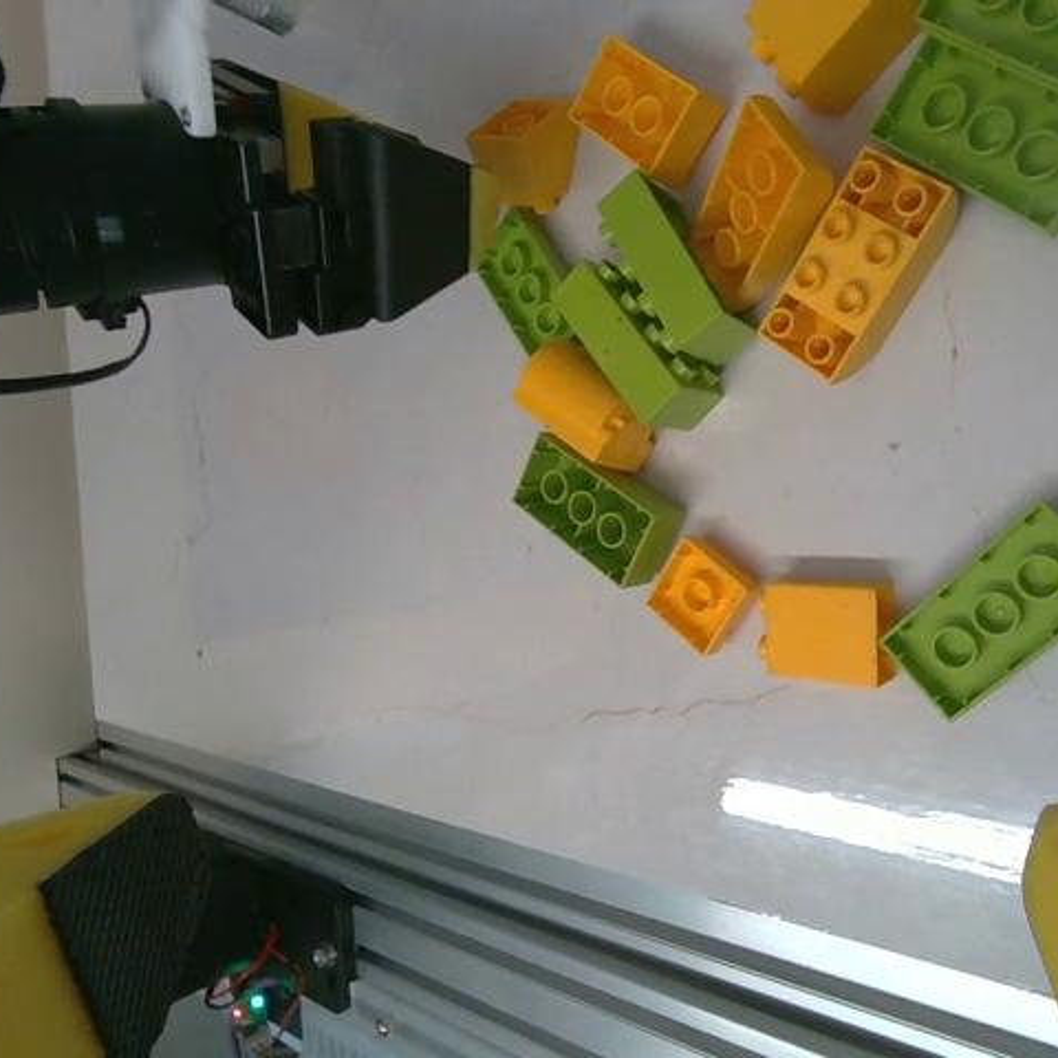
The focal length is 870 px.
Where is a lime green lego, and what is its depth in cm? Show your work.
Location: (668, 386)
Edge pixels: (567, 279), (701, 420)
Apparent size = √((701 − 567)² + (420 − 279)²) = 195 px
Physical size ≈ 6.9 cm
Depth = focal length × physical size / apparent size = 870 × 6.9 / 195 = 30.8 cm
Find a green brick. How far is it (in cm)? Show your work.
Location: (1039, 578)
Edge pixels: (965, 566), (1038, 651)
Apparent size = √((1038 − 965)² + (651 − 566)²) = 112 px
Physical size ≈ 3.1 cm
Depth = focal length × physical size / apparent size = 870 × 3.1 / 112 = 24.1 cm
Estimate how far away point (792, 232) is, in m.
0.267
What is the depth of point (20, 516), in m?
0.714
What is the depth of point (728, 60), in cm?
30.0
